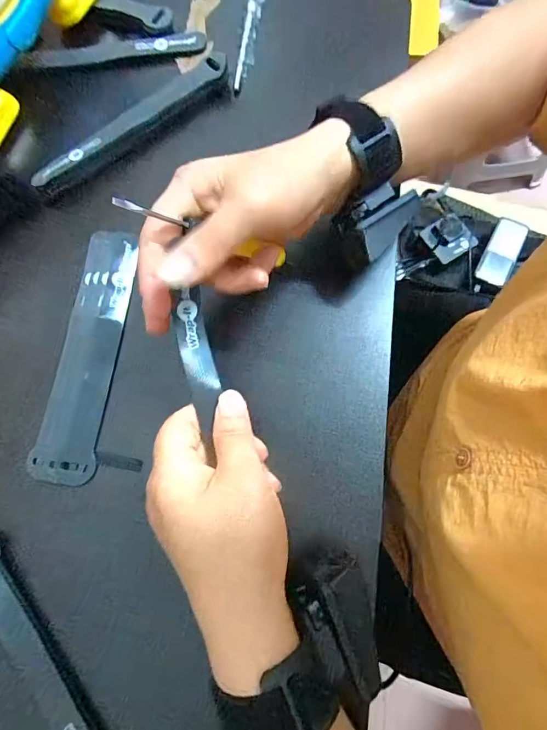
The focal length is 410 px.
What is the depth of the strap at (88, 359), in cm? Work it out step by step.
Edge pixels: (119, 231), (55, 485)
True span ≈ 20.5 cm
Span in the image = √((119 - 55)² + (485 - 231)²) = 262 px
Depth = focal length × true span / span in the image = 410 × 20.5 / 262 = 32.1 cm
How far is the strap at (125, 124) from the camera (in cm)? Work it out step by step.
Edge pixels: (38, 191), (227, 66)
True span ≈ 19.9 cm
Span in the image = √((227 - 38)² + (191 - 66)²) = 227 px
Depth = focal length × true span / span in the image = 410 × 19.9 / 227 = 35.9 cm
